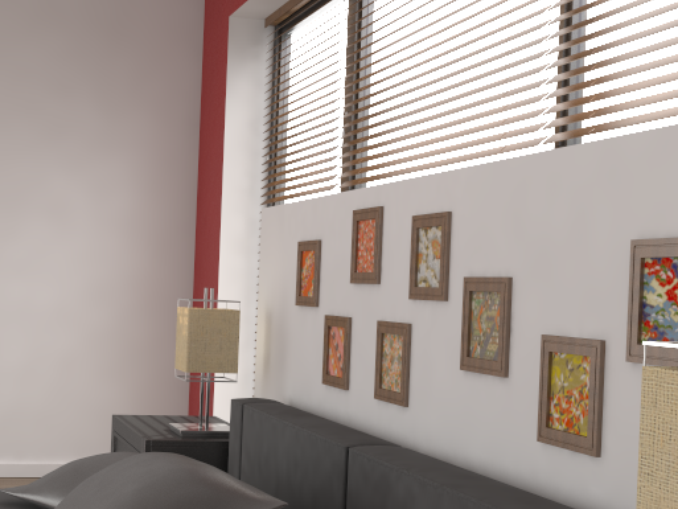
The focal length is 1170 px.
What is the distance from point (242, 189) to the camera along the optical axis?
5.15 metres

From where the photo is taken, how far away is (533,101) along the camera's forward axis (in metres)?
2.91

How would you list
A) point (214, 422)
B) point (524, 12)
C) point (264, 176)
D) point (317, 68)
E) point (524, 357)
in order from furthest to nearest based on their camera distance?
point (264, 176) → point (317, 68) → point (214, 422) → point (524, 12) → point (524, 357)

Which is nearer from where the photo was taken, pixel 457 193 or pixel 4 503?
pixel 457 193

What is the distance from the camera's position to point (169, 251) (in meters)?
5.54

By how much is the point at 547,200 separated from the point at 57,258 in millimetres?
3521

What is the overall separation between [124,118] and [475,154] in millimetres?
2660

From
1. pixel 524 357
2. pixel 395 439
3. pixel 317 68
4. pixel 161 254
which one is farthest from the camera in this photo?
pixel 161 254

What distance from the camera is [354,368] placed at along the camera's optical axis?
10.5 feet

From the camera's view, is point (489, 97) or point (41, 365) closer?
point (489, 97)

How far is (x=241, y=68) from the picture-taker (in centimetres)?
515

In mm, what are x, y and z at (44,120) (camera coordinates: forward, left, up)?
(5349, 1365, 622)

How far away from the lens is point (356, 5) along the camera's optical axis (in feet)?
13.9

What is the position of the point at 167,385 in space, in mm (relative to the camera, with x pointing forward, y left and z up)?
(5518, 817, -623)

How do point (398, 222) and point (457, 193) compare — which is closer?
point (457, 193)

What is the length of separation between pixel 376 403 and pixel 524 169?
0.90 m

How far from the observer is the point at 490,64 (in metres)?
3.28

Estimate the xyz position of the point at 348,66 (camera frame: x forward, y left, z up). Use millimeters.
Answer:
(4148, -29, 654)

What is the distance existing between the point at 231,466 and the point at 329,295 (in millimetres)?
658

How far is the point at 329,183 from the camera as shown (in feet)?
14.8

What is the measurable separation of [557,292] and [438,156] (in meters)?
1.41

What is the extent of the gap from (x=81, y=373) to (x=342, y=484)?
9.68 ft

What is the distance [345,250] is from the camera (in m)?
3.30
